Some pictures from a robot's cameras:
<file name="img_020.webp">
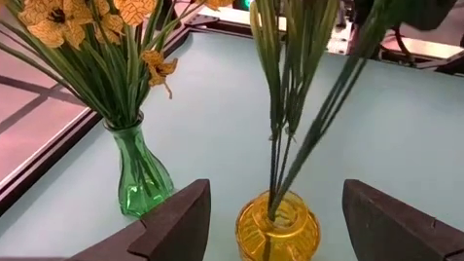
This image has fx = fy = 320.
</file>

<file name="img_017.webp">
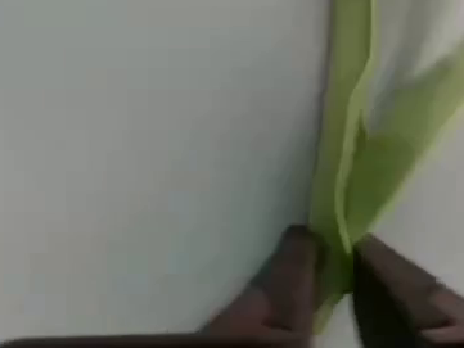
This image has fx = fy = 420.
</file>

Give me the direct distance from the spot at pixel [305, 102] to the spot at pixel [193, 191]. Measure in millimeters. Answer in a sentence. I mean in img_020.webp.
My estimate is 448 millimeters.
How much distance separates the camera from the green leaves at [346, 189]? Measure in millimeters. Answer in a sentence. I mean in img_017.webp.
I'd say 100 millimeters.
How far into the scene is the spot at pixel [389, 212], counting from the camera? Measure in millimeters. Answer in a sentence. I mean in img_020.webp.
I'd estimate 76 millimeters.
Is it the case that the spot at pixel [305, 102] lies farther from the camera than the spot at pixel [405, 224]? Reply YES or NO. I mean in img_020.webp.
YES
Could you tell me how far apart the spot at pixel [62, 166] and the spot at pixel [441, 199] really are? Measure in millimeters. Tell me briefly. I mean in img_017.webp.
Looks like 96 millimeters.
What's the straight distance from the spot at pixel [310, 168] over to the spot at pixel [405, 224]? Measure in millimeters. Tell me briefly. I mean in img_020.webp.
Somewhere around 348 millimeters.
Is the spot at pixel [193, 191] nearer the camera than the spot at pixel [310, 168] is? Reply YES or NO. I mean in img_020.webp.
YES
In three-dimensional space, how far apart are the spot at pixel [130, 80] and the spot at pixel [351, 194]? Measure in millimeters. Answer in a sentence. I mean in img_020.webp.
It comes to 194 millimeters.
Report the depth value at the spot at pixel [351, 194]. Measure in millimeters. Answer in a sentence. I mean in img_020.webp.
It's roughly 95 millimeters from the lens.
